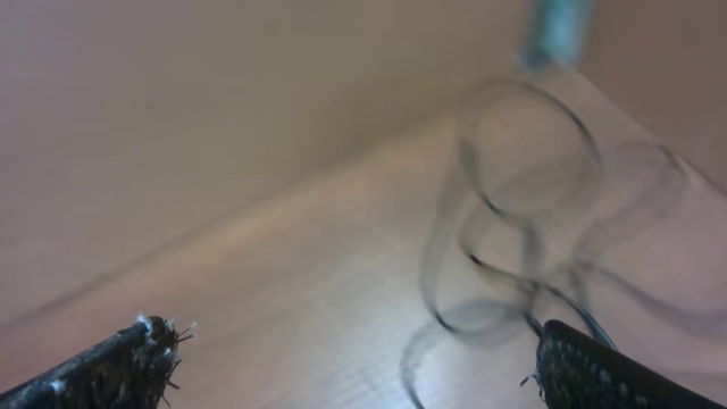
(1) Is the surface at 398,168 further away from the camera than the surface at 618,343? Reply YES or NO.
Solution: YES.
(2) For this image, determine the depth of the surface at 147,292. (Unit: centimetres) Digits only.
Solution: 51.8
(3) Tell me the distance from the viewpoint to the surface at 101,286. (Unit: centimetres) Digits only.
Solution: 54.3
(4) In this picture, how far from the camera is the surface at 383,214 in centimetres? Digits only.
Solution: 47.9
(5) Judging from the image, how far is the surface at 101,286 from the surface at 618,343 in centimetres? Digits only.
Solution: 66.0
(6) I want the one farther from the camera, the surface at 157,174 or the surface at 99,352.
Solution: surface at 157,174
